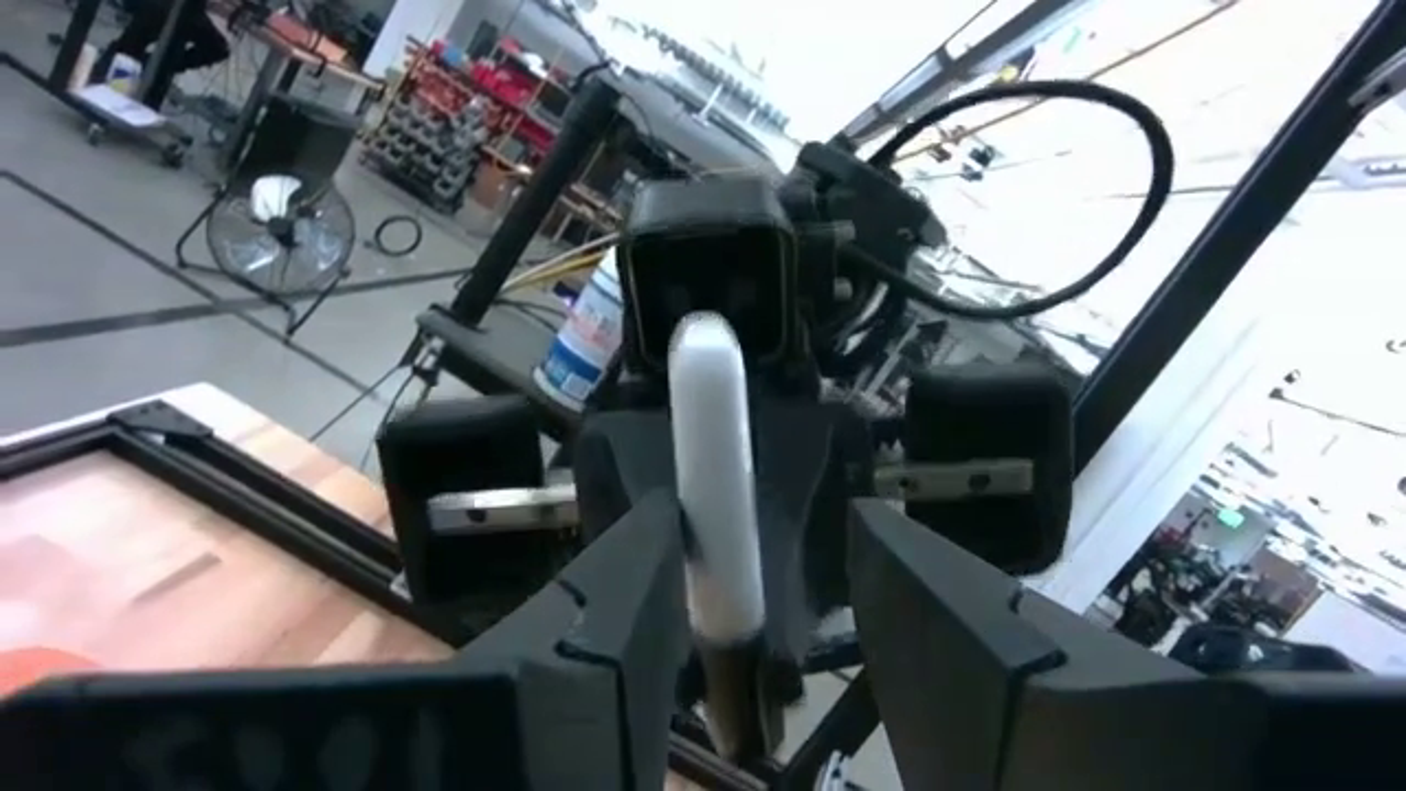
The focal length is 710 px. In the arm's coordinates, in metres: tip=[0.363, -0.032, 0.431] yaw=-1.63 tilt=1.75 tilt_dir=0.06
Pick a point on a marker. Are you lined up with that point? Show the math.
Marker: pixel (715, 484)
Spot straight below the gripper: (732, 585)
Offset right in the picture ≈ -0.011 m
Offset up in the picture ≈ 0.001 m
Picture right, in the arm's axes = (cos(yaw), sin(yaw)) = (cos(-1.63), sin(-1.63)) = (-0.059, -0.998)
Picture up, in the arm's axes = (-sin(yaw), cos(yaw)) = (0.998, -0.059)
Move = offset right × picture right + offset up × picture up = -0.011 × (-0.059, -0.998) + 0.001 × (0.998, -0.059) = (0.002, 0.011) m
Goal = tip + move = (0.363, -0.032) + (0.002, 0.011) = (0.365, -0.021) m
Distance to move = √(0.002² + 0.011²) = 0.011 m
Lined up (within 0.02 m)? 0.011 < 0.02, so yes
